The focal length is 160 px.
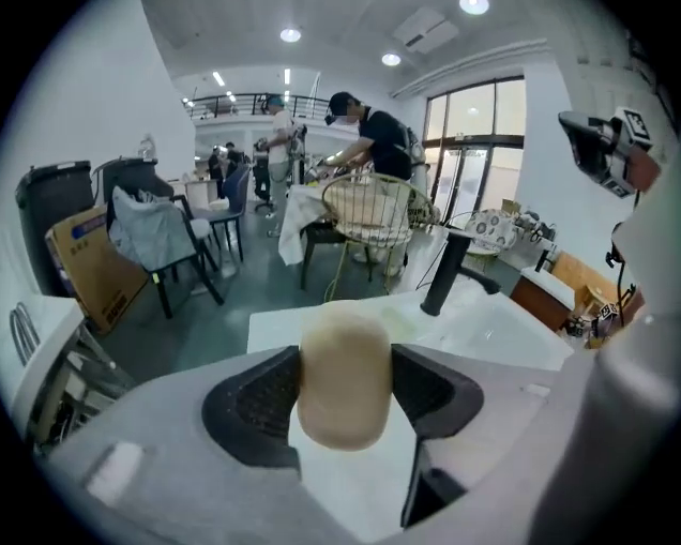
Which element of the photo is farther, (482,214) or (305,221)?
(482,214)

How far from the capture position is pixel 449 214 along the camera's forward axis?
13.270 ft

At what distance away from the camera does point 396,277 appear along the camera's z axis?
55.70 inches

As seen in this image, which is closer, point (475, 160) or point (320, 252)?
point (320, 252)

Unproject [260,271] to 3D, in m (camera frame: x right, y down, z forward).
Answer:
(-0.653, -0.007, 1.249)

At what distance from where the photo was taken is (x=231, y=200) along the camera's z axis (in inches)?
48.08

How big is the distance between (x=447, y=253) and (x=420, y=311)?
136 mm

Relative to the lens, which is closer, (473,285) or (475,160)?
(473,285)

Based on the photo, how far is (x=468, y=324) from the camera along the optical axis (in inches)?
12.23

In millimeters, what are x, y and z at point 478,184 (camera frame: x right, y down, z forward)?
(3473, -2207, 3007)

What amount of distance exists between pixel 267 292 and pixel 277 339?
894 millimetres

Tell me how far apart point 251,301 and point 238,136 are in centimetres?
579.1

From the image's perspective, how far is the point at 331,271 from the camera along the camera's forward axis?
137.7cm

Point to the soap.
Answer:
(344,390)

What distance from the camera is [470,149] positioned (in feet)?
9.48

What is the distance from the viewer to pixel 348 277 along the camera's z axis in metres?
1.32

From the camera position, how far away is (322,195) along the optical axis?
723mm

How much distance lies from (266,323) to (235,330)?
0.69 metres
